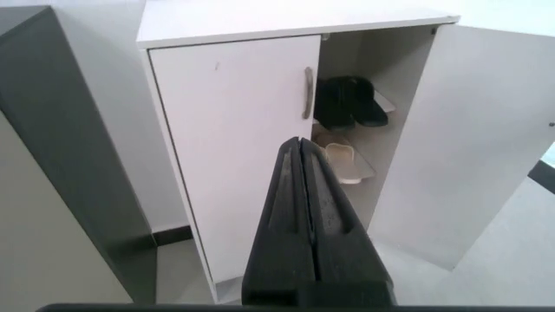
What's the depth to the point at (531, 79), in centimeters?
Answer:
about 42.1 centimeters
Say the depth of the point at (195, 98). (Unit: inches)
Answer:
about 14.5 inches
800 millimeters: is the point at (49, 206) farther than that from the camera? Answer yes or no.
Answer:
no
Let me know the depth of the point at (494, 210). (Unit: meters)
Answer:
about 0.565 meters
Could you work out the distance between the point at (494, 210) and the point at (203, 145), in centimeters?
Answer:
about 57.9 centimeters
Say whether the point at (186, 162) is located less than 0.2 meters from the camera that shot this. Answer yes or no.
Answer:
no
